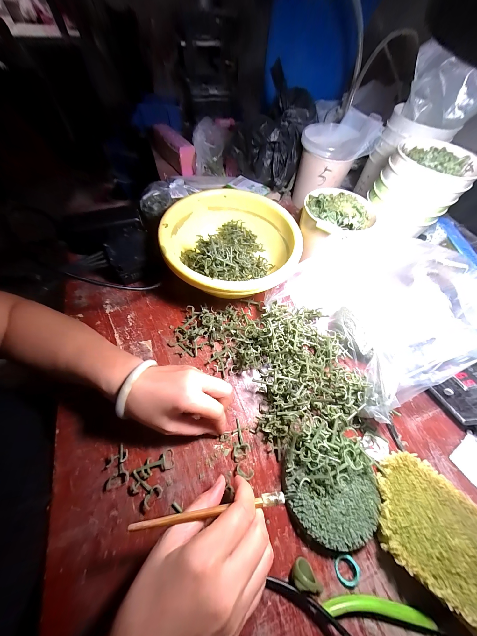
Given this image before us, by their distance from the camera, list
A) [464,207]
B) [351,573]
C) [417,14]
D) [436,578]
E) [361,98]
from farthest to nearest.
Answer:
1. [464,207]
2. [361,98]
3. [417,14]
4. [351,573]
5. [436,578]

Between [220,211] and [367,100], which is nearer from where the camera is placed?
[220,211]

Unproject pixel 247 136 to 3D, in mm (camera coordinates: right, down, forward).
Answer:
(21, -410, 460)

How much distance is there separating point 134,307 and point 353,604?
43.6cm

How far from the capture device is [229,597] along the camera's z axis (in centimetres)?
13.9

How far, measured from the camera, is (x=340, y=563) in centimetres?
21.2

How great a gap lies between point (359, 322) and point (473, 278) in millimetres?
132

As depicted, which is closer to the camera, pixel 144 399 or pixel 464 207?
pixel 144 399

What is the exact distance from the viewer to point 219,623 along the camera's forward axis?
13.4 centimetres

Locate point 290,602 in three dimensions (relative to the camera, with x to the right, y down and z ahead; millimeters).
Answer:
(50, 274, 196)

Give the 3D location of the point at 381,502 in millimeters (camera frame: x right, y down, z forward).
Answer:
(156, 201, 221)

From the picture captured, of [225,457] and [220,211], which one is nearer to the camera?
[225,457]

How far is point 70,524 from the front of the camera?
214 mm

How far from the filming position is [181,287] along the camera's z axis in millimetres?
352

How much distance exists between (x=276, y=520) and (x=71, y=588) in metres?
0.206

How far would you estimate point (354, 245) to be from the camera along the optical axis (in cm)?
31.1

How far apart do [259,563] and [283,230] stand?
1.407 ft

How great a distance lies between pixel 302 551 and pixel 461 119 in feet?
2.124

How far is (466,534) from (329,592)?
143 millimetres

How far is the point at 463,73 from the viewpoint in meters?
0.303

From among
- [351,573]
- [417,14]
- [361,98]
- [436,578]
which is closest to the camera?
[436,578]

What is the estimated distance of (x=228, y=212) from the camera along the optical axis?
41.4 cm

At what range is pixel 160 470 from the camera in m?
0.240
